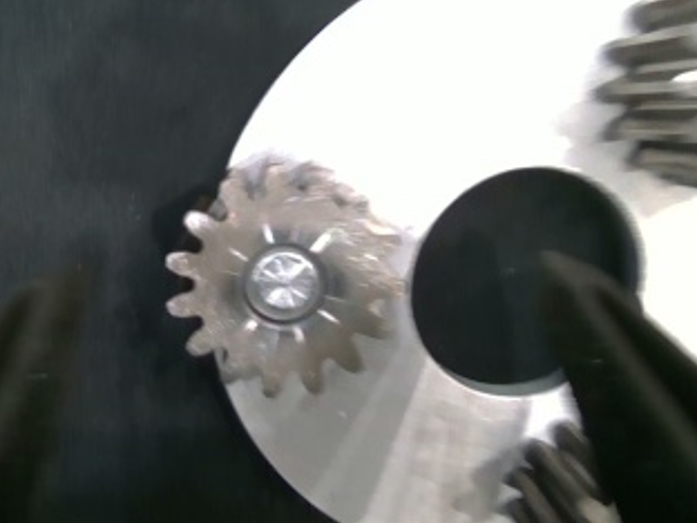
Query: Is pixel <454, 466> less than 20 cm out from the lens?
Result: yep
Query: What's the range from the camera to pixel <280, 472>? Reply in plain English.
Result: The distance from the camera to pixel <280, 472> is 16 cm.
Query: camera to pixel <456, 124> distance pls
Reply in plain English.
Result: Measured from the camera, pixel <456, 124> is 15 cm away.
